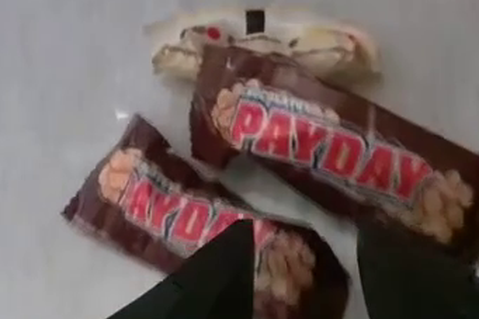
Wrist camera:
> Advance the TCP 10 mm along its approach direction: would it remain short of the dark reddish-brown candy bar at (371, 165)?
yes
> Looking at the image, how far left or right of the fingertips is the dark reddish-brown candy bar at (371, 165)? Report lengths in millimetres. A rough figure will do. Use signs: + is right.
+18
